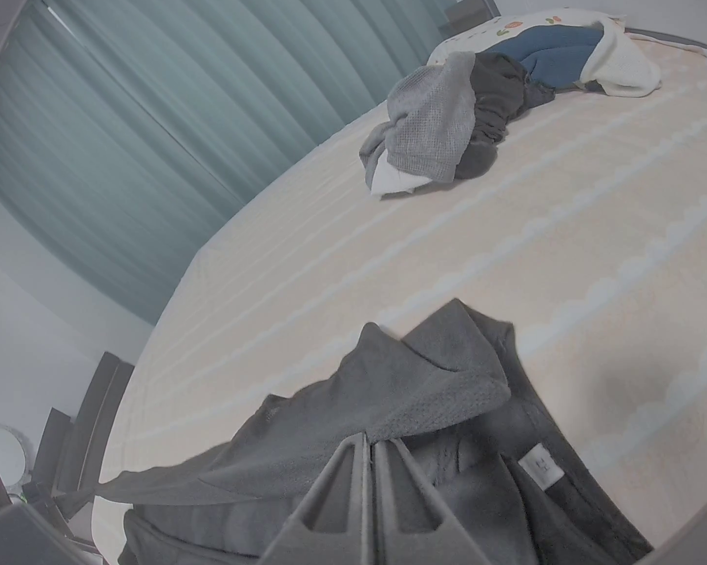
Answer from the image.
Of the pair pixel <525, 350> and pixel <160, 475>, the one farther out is pixel <160, 475>.
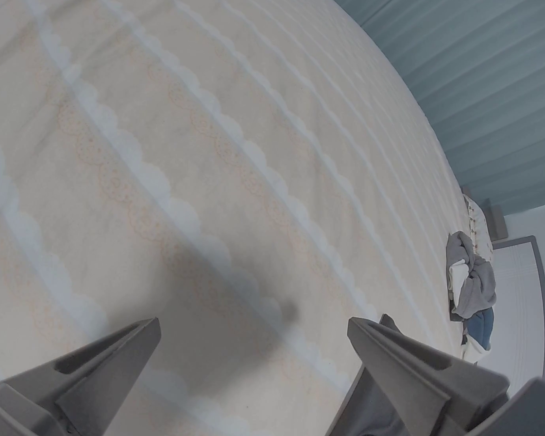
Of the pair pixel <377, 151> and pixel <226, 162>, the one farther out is pixel <377, 151>.
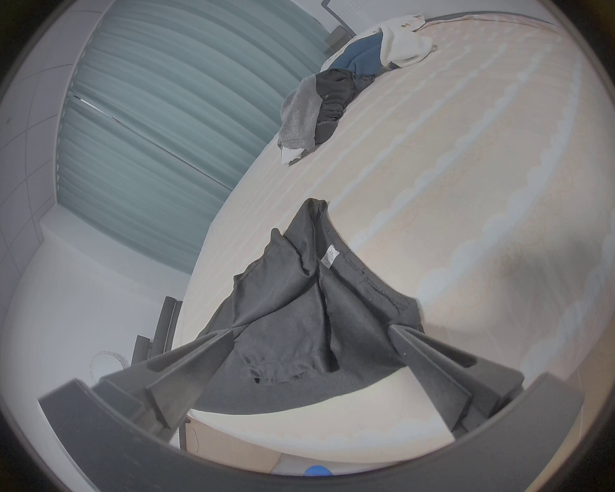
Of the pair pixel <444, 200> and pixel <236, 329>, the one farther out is pixel <236, 329>.
